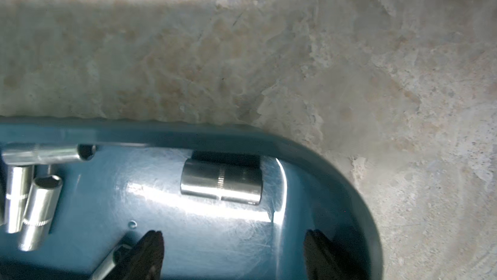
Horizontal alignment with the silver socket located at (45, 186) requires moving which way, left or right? Should be left.
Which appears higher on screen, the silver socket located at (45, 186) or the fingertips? In the photo, the silver socket located at (45, 186) appears higher than the fingertips.
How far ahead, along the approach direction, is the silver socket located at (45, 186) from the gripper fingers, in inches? The silver socket located at (45, 186) is 1.3 inches ahead.
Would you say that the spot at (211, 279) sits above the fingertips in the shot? No.
